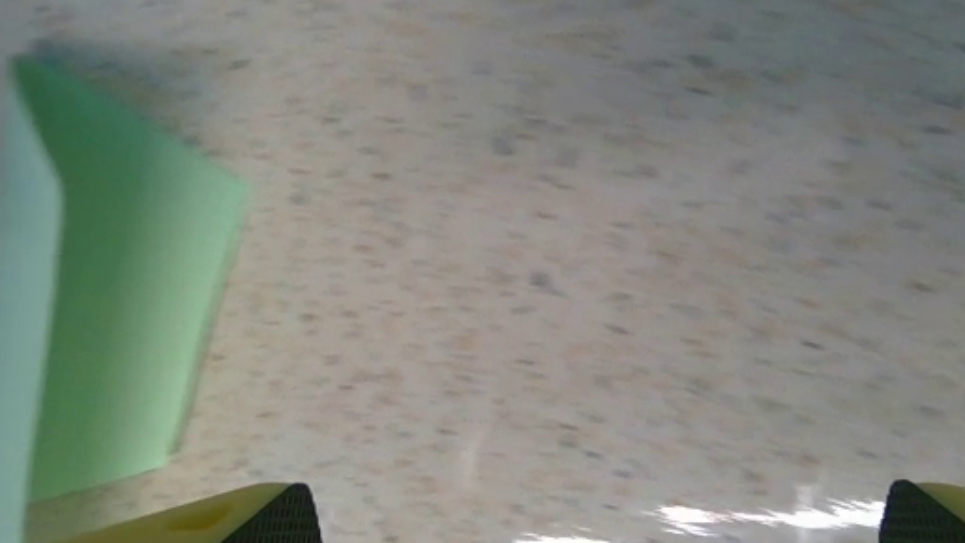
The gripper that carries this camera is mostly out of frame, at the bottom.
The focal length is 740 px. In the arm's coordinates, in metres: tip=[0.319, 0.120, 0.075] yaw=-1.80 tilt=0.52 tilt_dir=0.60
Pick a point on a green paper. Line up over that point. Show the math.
Green paper: pixel (150, 225)
Going straight down, the gripper lands at: (720, 377)
Error right in the picture ~ -0.169 m
Error up in the picture ~ 0.027 m
Picture right, in the arm's axes = (cos(yaw), sin(yaw)) = (cos(-1.80), sin(-1.80)) = (-0.227, -0.974)
Picture up, in the arm's axes = (-sin(yaw), cos(yaw)) = (0.974, -0.227)
Move = error right * picture right + error up * picture up = -0.169 * (-0.227, -0.974) + 0.027 * (0.974, -0.227) = (0.065, 0.158) m
New position = tip + move = (0.319, 0.120) + (0.065, 0.158) = (0.384, 0.278) m
Length of the move = sqrt(0.065**2 + 0.158**2) = 0.171 m
Lined up to begin with (within 0.02 m)? 0.171 >= 0.02, so no
